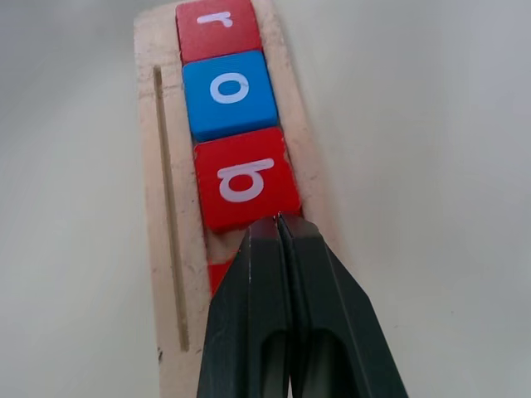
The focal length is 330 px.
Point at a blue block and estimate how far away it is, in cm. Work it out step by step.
Position in the image: (227, 89)
Opposite edges: (187, 104), (270, 86)
Apparent span = √((270 − 187)² + (104 − 86)²) = 85 px
True span ≈ 3.2 cm
Depth = focal length × true span / apparent span = 330 × 3.2 / 85 = 12.4 cm
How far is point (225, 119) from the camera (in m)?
0.118
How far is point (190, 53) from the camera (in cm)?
13.1
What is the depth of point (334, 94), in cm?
12.3
